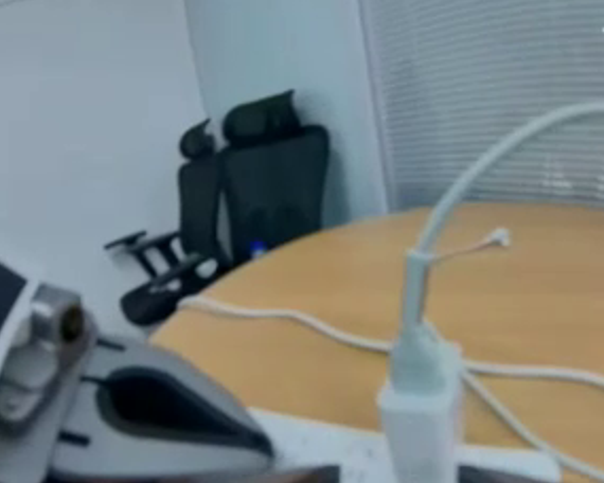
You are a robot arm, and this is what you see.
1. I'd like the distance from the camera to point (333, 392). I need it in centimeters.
23.2 cm.
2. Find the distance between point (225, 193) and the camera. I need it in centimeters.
140.1 cm.
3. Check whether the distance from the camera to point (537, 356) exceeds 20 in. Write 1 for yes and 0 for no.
0
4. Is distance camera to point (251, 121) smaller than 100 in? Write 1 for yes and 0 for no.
1
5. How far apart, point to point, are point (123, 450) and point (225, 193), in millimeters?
1334 mm.
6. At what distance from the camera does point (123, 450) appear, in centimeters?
12.0 cm.
